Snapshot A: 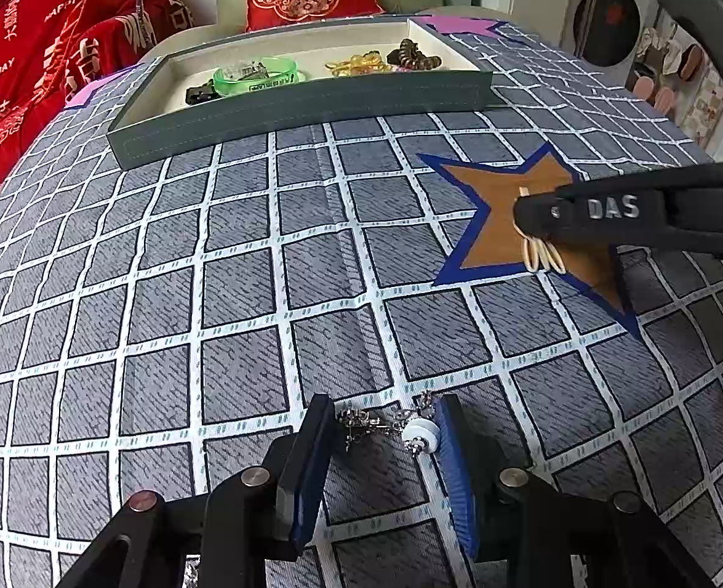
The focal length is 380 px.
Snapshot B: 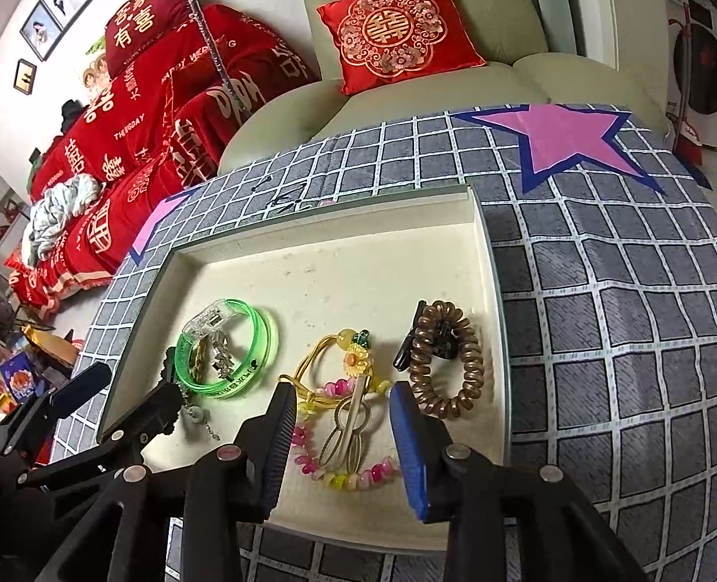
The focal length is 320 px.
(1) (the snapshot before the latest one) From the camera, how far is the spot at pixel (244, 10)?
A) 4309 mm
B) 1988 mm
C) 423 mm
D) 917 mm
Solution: D)
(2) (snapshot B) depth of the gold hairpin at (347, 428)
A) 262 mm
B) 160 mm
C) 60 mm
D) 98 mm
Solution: B)
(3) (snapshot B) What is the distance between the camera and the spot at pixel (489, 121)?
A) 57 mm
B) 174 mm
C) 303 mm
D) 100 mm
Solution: C)
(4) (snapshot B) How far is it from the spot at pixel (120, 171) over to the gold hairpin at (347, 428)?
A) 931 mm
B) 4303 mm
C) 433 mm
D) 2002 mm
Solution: D)
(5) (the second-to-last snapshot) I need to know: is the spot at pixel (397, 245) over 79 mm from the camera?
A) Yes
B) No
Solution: A)
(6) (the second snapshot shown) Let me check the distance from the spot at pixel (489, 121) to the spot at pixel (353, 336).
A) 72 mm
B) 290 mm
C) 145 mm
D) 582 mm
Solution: B)
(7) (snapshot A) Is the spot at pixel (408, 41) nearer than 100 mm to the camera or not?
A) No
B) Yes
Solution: A)
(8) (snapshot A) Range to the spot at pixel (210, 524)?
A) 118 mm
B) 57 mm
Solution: B)
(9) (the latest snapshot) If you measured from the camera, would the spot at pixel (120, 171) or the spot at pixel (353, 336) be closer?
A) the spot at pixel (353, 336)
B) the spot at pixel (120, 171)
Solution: A)
